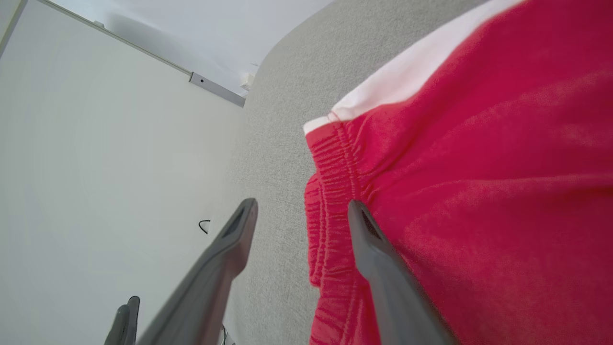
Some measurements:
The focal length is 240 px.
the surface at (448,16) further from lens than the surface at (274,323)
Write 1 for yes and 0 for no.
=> 0
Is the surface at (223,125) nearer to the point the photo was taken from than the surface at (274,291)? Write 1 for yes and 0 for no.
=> 0
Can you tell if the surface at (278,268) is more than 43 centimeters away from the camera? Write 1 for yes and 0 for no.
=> 0
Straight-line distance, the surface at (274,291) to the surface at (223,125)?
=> 90.1 centimeters
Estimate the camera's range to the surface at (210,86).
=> 96.7 centimeters
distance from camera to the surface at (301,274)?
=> 20.1 centimeters
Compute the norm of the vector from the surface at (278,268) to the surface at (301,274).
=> 3.9 centimeters
